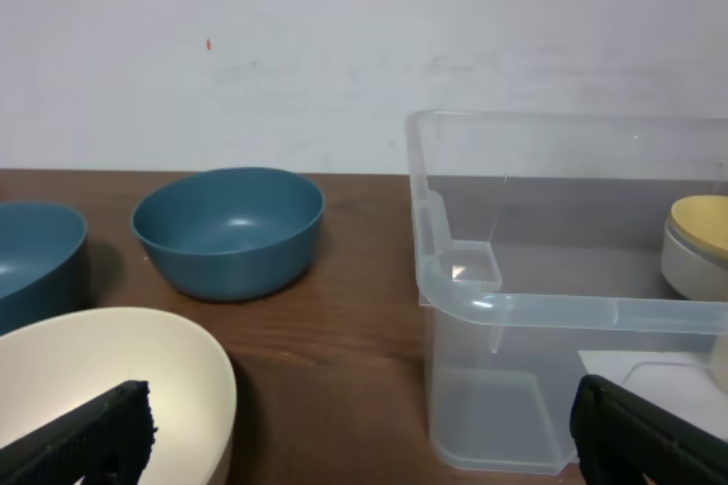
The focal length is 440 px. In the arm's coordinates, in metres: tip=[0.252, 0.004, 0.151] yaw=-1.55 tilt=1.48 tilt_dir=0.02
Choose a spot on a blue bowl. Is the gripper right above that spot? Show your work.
Blue bowl: pixel (228, 223)
Spot straight below the gripper: below the picture
Error right in the picture ≈ -0.130 m
Error up in the picture ≈ 0.352 m
Picture right, in the arm's axes = (cos(yaw), sin(yaw)) = (cos(-1.55), sin(-1.55)) = (0.021, -1.000)
Picture up, in the arm's axes = (-sin(yaw), cos(yaw)) = (1.000, 0.021)
Move = error right · picture right + error up · picture up = -0.130 · (0.021, -1.000) + 0.352 · (1.000, 0.021) = (0.349, 0.137) m
New position = tip + move = (0.252, 0.004) + (0.349, 0.137) = (0.601, 0.141) m
Distance to move = √(0.349² + 0.137²) = 0.375 m
Lined up (within 0.02 m)? 0.375 ≥ 0.02, so no
